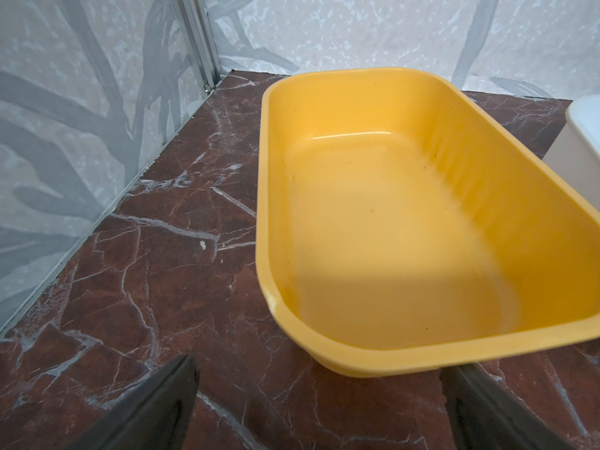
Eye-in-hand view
Q: How far is the point at 571,88 from where the picture was taken? Answer in millimeters. No need to be exact. Tell me briefly.
A: Roughly 326 millimetres.
Q: What's the depth of the point at 352,380 in this frame? Answer in millimeters. No need to be exact. Tell me briefly.
A: About 149 millimetres from the camera.
Q: Which is farther from the spot the photo was taken from, the point at 87,402 or the point at 567,194? Answer in a sentence.
A: The point at 87,402 is farther.
Q: How far into the scene is the point at 567,375, counting from the camera? Answer in millimeters. No need to be exact. Tell me briefly.
A: Around 140 millimetres.
Q: What's the depth to the point at 473,56? Answer in millimeters. No need to be exact. Answer in a sentence.
A: That's 333 millimetres.
Q: Determine whether the point at 580,50 is located at a distance greater than 560 millimetres from the camera. Write 1 for yes and 0 for no.
A: 0
Q: The point at 87,402 is how far from the point at 567,194? Answer in millimeters. No need to be exact. Tell me briefly.
A: Approximately 283 millimetres.
Q: Distance of the point at 567,375 relative to the point at 352,380? Answer in millimeters. No need to be exact. Tell me briefly.
A: Straight line: 129 millimetres.
